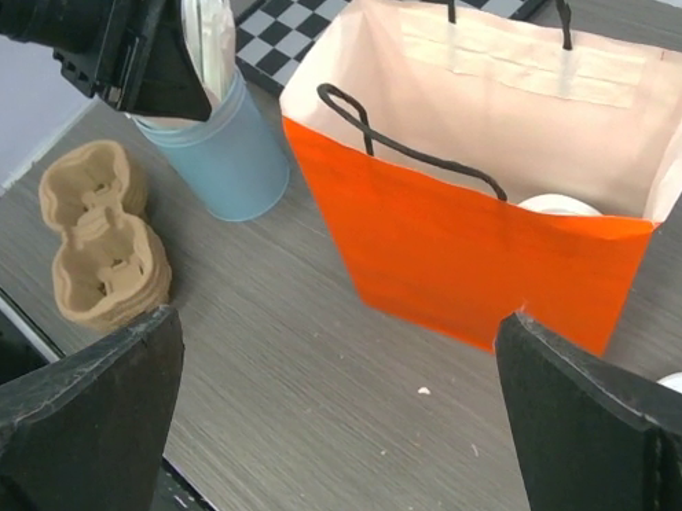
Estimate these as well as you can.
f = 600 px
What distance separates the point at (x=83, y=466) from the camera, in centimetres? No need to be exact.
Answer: 10 centimetres
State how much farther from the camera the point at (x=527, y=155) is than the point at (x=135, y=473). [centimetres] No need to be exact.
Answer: 32 centimetres
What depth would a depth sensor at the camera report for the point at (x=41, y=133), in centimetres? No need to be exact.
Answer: 85 centimetres
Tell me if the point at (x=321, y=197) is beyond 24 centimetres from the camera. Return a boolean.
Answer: true
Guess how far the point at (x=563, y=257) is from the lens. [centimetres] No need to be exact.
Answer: 31 centimetres
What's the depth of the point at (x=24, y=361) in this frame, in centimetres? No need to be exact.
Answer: 60 centimetres
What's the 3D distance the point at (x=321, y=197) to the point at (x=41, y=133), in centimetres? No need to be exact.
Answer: 62 centimetres
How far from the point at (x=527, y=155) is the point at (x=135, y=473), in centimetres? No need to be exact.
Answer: 38 centimetres
